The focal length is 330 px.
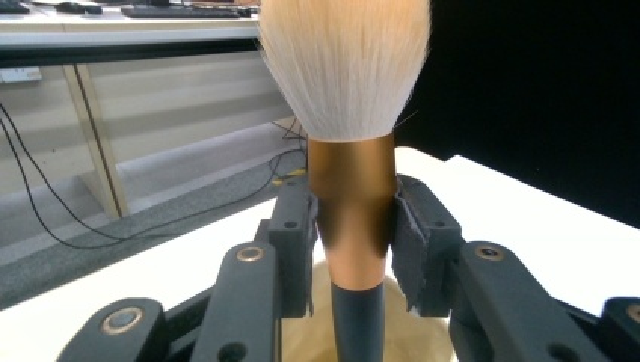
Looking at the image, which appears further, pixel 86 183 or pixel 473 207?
pixel 86 183

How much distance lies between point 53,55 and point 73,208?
2.878ft

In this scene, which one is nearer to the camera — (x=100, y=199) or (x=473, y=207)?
(x=473, y=207)

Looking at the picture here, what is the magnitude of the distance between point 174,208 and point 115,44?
83.2 cm

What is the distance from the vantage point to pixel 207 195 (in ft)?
5.046

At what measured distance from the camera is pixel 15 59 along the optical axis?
0.633m

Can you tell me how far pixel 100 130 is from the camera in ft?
3.740

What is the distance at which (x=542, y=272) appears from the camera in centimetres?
32.6

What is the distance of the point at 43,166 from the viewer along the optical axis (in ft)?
3.452

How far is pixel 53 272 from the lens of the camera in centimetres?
106.8

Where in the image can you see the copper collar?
(355, 204)

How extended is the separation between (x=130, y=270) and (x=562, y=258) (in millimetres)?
439

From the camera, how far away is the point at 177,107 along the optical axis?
1304 mm

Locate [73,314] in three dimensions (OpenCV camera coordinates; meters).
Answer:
(-0.203, 0.109, 0.266)

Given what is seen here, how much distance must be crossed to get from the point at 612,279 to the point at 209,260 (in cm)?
40.4

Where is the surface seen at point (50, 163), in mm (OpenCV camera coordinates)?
(-884, -58, 1063)

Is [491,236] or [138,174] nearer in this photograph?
[491,236]

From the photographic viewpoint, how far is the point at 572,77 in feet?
2.343
